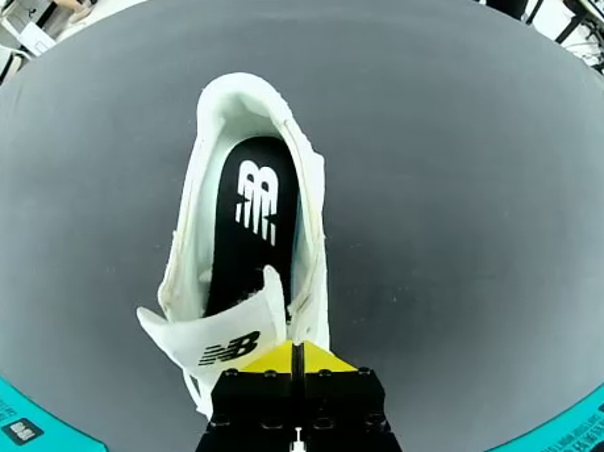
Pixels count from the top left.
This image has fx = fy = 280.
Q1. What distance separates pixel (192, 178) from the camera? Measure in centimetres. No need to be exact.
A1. The z-distance from the camera to pixel (192, 178) is 15 centimetres.

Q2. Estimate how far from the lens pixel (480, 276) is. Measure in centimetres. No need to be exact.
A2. In this image, the depth of pixel (480, 276) is roughly 22 centimetres.

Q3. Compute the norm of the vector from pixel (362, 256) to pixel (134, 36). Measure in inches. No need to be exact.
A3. The actual distance between pixel (362, 256) and pixel (134, 36) is close to 17 inches.

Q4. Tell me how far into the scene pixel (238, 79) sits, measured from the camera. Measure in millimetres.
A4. The camera sees pixel (238, 79) at a depth of 125 millimetres.

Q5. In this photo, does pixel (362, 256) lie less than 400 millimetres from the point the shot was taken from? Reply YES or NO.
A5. YES

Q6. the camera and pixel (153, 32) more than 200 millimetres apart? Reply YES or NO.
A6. YES

